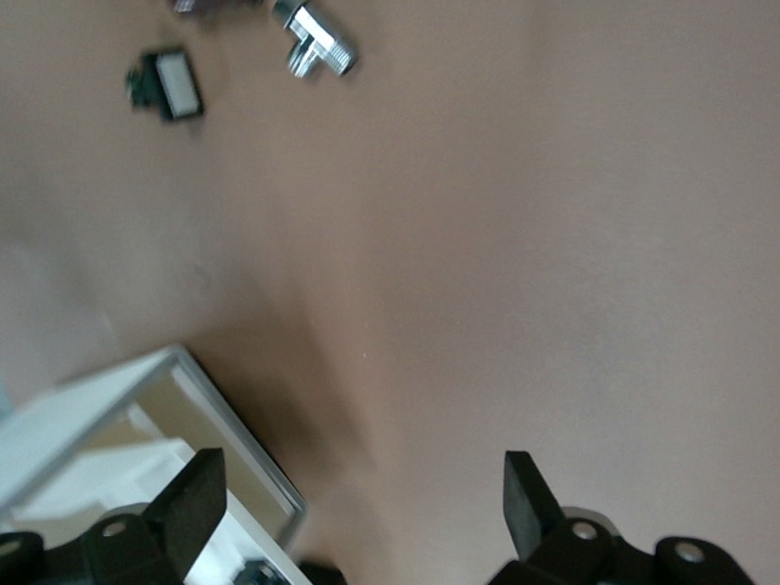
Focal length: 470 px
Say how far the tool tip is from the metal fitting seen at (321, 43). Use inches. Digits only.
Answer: 10.5
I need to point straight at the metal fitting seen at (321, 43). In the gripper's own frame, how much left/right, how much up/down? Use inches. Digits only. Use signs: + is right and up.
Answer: -1.4, 8.4
